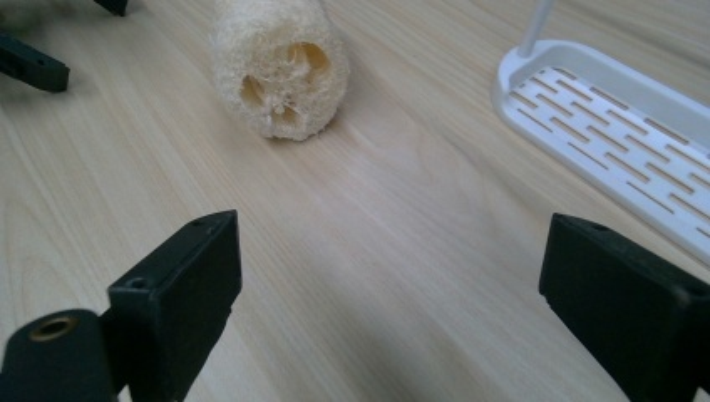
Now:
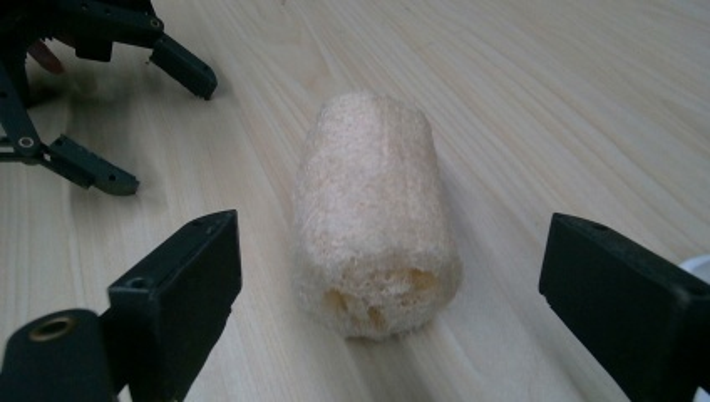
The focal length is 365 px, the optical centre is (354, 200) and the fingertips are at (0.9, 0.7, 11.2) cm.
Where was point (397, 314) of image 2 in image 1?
[307, 105]
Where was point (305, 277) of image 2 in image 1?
[224, 66]
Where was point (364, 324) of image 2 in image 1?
[282, 119]
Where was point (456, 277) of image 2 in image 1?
[341, 55]
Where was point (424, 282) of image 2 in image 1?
[319, 62]
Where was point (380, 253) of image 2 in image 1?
[276, 25]
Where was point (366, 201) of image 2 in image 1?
[262, 2]
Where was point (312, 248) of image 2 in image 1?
[225, 40]
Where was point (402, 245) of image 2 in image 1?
[291, 18]
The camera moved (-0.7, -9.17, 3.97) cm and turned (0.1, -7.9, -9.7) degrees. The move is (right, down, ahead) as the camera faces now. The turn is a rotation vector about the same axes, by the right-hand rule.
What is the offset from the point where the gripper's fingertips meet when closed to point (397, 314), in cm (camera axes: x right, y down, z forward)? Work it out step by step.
Match in image 1: (307, 105)
Lens distortion: small
Without the rotation = (307, 105) rotated by (-0.1, 7.9, 9.7) degrees = (374, 104)
Shift in y = 104 - 314 = -210 px
Pixels from centre = 104 - 200 = -96 px
Depth = (focal length × move down - pixels from centre × move ahead) / shift = (365 × (-9.17) - (-96) × 3.97) / (-210) = (-3347.05 - (-381.12)) / (-210) = -2965.93 / (-210) = 14.1 cm
Right of the camera = (x - centre x) × depth / focal length = (397 - 354) × 14.1 / 365 = 1.7 cm
Down from the camera = (y - centre y) × depth / focal length = (314 - 200) × 14.1 / 365 = 4.4 cm
From the fingertips = (right, down, depth) - fingertips = (1.7, 4.4, 14.1) - (0.9, 0.7, 11.2) = (0.8, 3.7, 2.9) cm
Would the fingertips close on that exact spot? no
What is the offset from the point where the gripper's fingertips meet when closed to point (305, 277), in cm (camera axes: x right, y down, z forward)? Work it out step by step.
Match in image 1: (224, 66)
Lens distortion: small
Without the rotation = (224, 66) rotated by (-0.1, 7.9, 9.7) degrees = (301, 56)
Shift in y = 56 - 277 = -221 px
Pixels from centre = 56 - 200 = -144 px
Depth = (focal length × move down - pixels from centre × move ahead) / shift = (365 × (-9.17) - (-144) × 3.97) / (-221) = (-3347.05 - (-571.68)) / (-221) = -2775.37 / (-221) = 12.6 cm
Right of the camera = (x - centre x) × depth / focal length = (305 - 354) × 12.6 / 365 = -1.7 cm
Down from the camera = (y - centre y) × depth / focal length = (277 - 200) × 12.6 / 365 = 2.7 cm
From the fingertips = (right, down, depth) - fingertips = (-1.7, 2.7, 12.6) - (0.9, 0.7, 11.2) = (-2.6, 2.0, 1.4) cm
Would the fingertips close on that exact spot? no
